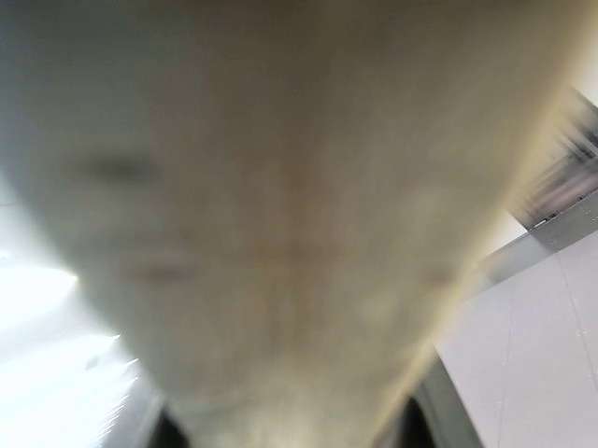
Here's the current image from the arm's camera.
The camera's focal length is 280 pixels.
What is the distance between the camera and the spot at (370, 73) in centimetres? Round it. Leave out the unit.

5

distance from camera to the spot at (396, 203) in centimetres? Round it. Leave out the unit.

5

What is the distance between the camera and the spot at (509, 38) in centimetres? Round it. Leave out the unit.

5

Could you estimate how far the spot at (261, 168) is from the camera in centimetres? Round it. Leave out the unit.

5

